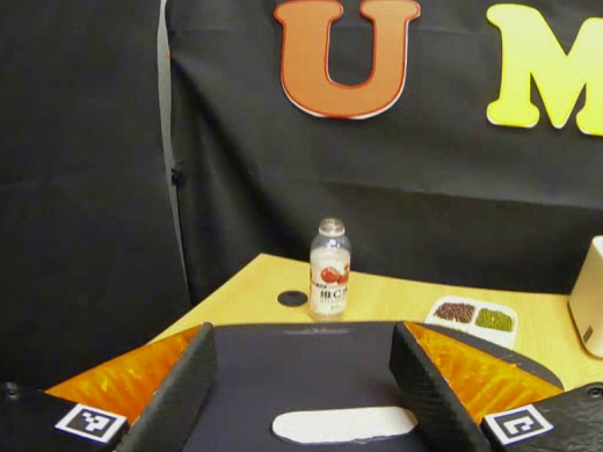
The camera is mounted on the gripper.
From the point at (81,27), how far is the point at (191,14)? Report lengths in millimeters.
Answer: 270
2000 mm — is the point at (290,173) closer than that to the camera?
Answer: Yes
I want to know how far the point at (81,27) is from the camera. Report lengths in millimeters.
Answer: 581
